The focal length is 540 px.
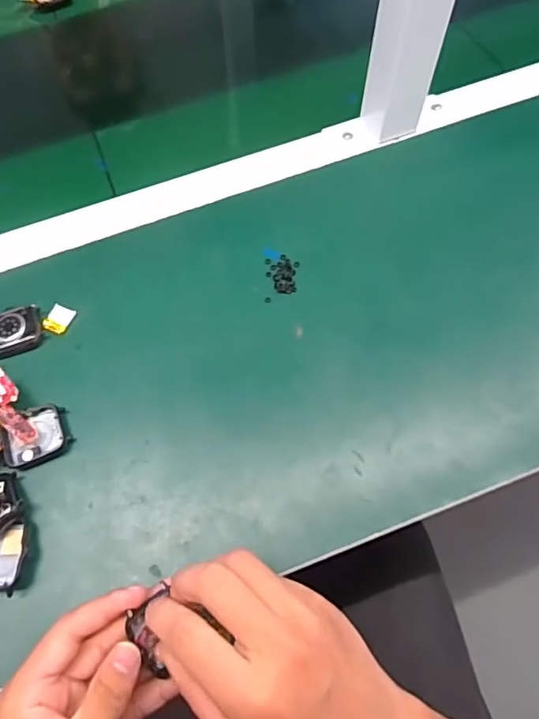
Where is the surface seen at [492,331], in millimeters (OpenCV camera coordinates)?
(170, -23, 427)

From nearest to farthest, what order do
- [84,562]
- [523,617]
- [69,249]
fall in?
[84,562] → [69,249] → [523,617]

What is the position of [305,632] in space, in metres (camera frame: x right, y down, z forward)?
(0.016, 0.128, 0.268)

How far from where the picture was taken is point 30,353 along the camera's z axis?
0.407 meters

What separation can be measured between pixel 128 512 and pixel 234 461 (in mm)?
79

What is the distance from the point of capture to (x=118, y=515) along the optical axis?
364 millimetres

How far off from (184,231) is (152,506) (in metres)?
0.223

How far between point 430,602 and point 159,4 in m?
1.213

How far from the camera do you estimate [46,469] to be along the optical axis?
37.3 centimetres

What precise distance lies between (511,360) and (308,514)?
0.192 metres

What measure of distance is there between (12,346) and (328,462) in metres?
0.252

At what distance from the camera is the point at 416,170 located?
0.488 metres

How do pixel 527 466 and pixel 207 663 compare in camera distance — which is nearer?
pixel 207 663

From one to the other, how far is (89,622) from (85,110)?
104.2 centimetres

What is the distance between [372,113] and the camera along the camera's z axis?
0.485m

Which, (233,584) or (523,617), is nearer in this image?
(233,584)

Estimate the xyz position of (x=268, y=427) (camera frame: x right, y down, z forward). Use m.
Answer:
(-0.001, 0.047, 0.386)

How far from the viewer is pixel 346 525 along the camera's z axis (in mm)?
362

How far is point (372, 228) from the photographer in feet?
1.500

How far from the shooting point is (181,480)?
0.371 m

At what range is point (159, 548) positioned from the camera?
1.165 feet

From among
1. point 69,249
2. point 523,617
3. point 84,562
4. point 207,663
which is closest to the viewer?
point 207,663

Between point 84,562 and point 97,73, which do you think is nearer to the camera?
point 84,562
